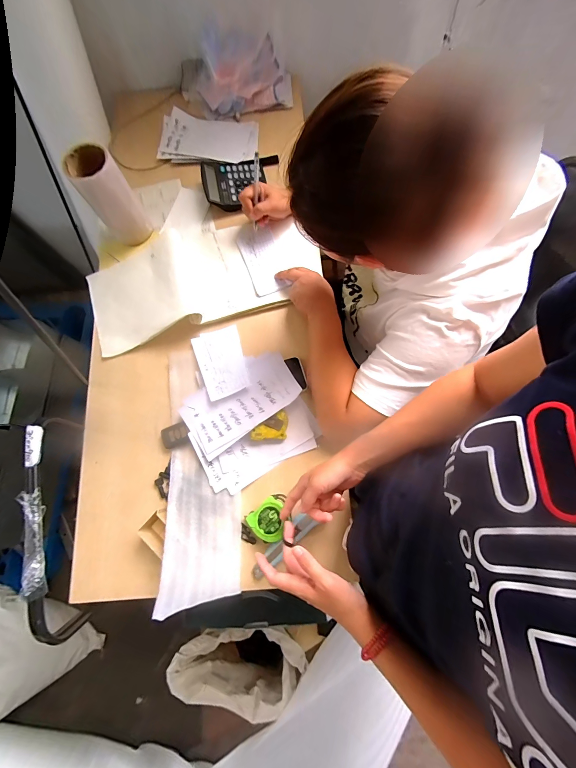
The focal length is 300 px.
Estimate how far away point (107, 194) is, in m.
0.576
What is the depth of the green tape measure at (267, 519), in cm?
51.8
